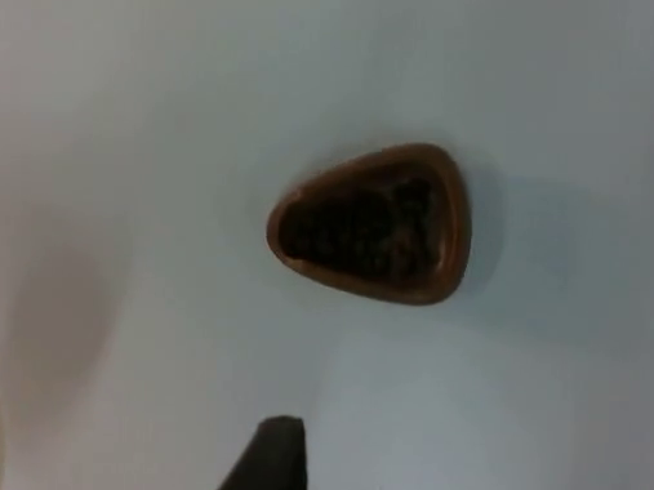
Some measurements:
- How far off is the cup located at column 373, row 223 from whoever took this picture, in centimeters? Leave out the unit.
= 36.3
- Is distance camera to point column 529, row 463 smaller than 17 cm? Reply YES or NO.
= NO.
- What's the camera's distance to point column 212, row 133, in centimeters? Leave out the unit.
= 39.9
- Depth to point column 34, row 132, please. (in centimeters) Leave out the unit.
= 41.3
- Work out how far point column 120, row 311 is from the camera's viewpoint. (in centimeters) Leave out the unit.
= 39.6
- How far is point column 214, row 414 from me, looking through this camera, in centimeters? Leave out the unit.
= 38.3
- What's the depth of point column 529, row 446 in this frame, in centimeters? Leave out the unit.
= 36.1
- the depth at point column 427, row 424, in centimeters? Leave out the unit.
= 36.8
